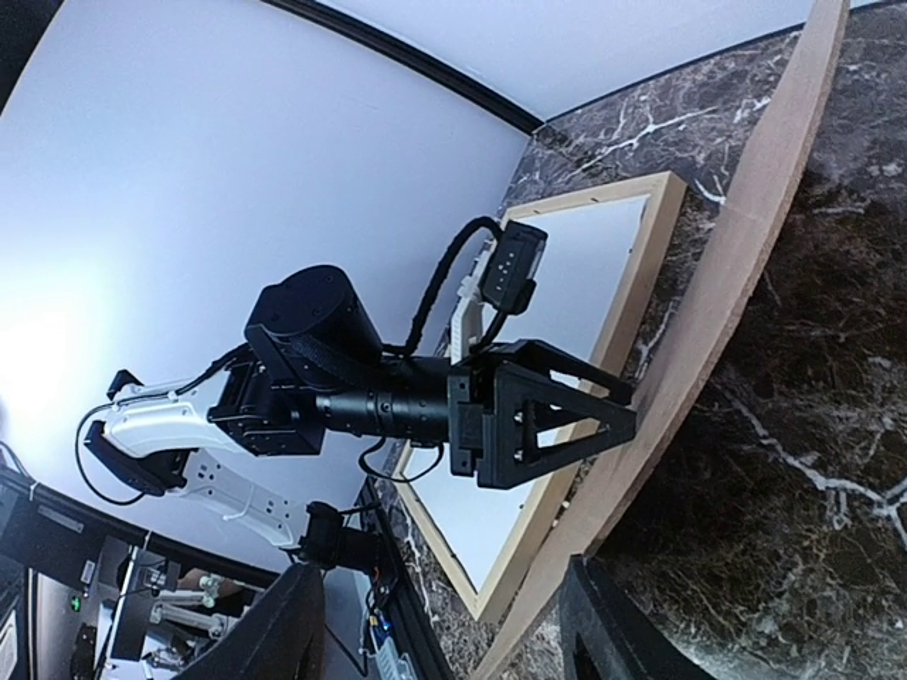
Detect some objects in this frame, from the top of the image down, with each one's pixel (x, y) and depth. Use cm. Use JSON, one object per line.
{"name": "wooden plank", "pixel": [665, 191], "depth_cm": 39.1}
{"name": "wooden framed whiteboard", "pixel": [605, 248], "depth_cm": 45.3}

